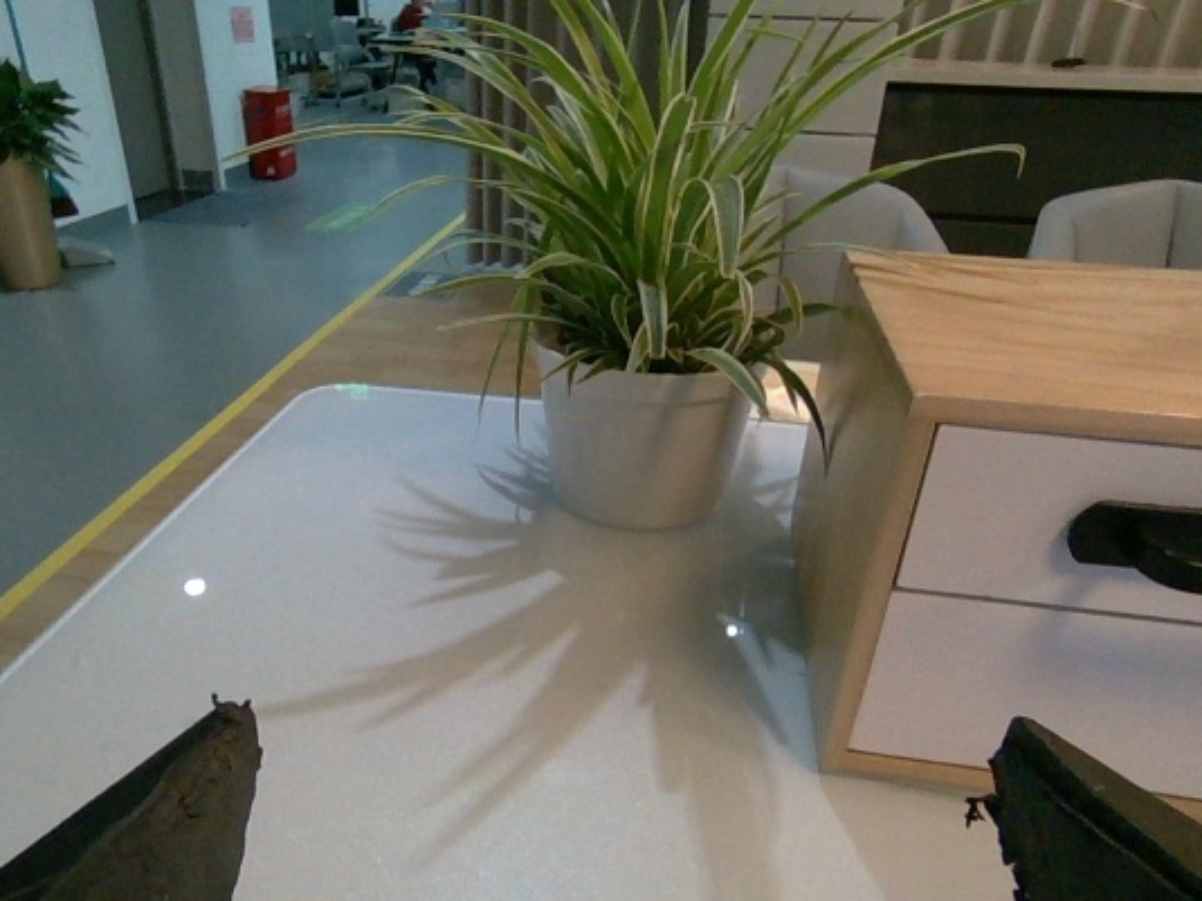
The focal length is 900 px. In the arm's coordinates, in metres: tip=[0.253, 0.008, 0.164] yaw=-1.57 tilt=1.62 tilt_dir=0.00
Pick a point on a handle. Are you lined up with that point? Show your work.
Handle: pixel (1167, 547)
Going straight down, the gripper lands: below the picture
Offset right in the picture: about 0.245 m
Offset up in the picture: about 0.231 m
Picture right, in the arm's axes = (cos(yaw), sin(yaw)) = (cos(-1.57), sin(-1.57)) = (0.001, -1.000)
Picture up, in the arm's axes = (-sin(yaw), cos(yaw)) = (1.000, 0.001)
Move = offset right * picture right + offset up * picture up = 0.245 * (0.001, -1.000) + 0.231 * (1.000, 0.001) = (0.231, -0.245) m
New position = tip + move = (0.253, 0.008) + (0.231, -0.245) = (0.484, -0.237) m
Distance to move = sqrt(0.231^2 + (-0.245)^2) = 0.337 m
Lined up (within 0.02 m)? 0.337 >= 0.02, so no
